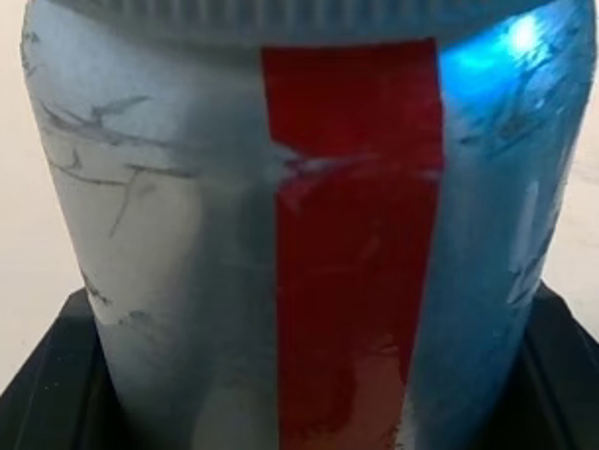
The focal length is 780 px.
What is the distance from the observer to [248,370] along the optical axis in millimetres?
82

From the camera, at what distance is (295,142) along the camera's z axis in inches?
2.58

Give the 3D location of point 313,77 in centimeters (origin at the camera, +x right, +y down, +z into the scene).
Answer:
(0.1, -1.2, 6.4)

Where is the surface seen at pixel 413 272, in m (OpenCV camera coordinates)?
(0.011, 0.005, 0.076)

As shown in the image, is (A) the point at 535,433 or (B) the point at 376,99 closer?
(B) the point at 376,99

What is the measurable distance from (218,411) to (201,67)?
0.138ft

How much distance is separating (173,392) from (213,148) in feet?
0.12

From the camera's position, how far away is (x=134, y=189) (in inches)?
2.81

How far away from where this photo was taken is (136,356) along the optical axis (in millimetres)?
89

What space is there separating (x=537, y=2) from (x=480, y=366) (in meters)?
0.04

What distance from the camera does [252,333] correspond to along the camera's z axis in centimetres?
7.8

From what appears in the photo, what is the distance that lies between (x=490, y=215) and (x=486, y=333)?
19mm

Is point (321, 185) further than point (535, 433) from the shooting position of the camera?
No

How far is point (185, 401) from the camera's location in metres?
0.09

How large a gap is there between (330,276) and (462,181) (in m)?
0.01

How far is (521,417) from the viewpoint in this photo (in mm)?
101

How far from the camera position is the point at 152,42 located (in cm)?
6.5

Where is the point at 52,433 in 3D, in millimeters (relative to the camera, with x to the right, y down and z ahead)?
(-30, 25, 90)

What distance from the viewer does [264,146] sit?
66 mm
